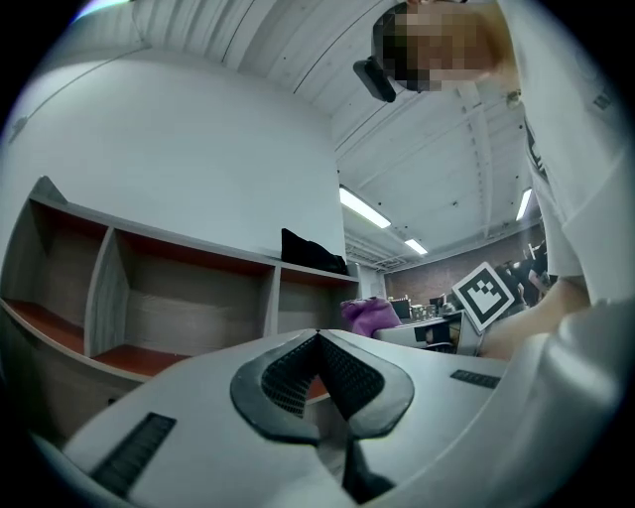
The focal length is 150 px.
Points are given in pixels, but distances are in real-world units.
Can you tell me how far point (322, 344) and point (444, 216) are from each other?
3797 millimetres

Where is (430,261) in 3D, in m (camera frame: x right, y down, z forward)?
(3.577, 0.246, 4.076)

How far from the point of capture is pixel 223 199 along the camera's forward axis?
1.275ft

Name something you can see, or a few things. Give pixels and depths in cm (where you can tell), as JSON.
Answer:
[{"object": "cloth", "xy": [369, 314], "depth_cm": 22.1}, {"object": "shelf", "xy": [179, 297]}]

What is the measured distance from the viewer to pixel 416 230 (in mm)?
3192

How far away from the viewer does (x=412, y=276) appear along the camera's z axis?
4.53m

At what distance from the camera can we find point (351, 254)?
425.3cm

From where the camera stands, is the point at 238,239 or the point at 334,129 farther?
the point at 334,129

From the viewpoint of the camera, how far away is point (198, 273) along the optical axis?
297 mm

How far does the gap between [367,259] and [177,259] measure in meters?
4.63

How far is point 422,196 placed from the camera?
2.18m

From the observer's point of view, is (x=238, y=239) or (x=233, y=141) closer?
(x=238, y=239)

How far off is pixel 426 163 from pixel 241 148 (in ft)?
7.42

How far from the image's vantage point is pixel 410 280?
4.54m

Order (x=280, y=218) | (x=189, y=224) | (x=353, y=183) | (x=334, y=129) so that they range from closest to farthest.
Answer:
(x=189, y=224), (x=280, y=218), (x=334, y=129), (x=353, y=183)

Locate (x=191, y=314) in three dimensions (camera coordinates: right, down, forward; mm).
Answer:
(-277, 134, 261)

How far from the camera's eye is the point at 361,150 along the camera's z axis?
5.148 feet

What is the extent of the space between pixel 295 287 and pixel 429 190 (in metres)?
2.75
